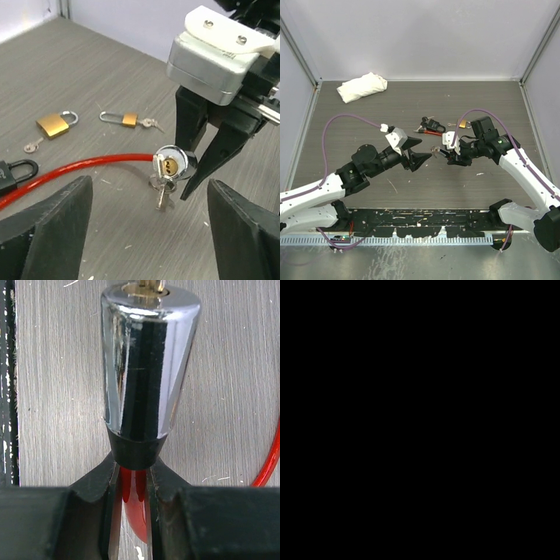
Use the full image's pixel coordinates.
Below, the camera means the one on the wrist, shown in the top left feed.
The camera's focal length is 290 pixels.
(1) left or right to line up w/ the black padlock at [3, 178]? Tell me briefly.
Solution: Confirmed: left.
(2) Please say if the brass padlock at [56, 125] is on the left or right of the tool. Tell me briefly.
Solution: Confirmed: left.
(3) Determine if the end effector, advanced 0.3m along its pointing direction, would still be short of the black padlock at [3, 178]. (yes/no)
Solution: No.
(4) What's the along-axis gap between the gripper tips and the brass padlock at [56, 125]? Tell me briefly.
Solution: Approximately 0.276m.
